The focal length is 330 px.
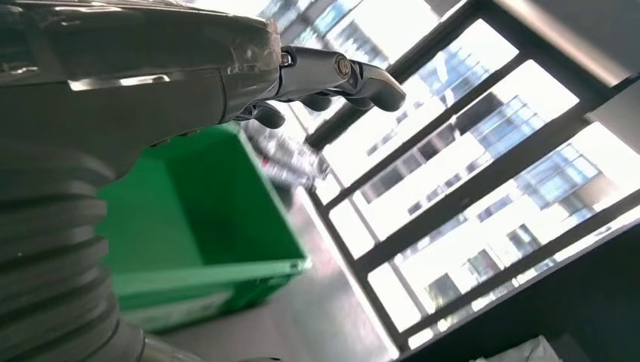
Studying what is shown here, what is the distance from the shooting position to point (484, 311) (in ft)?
1.117
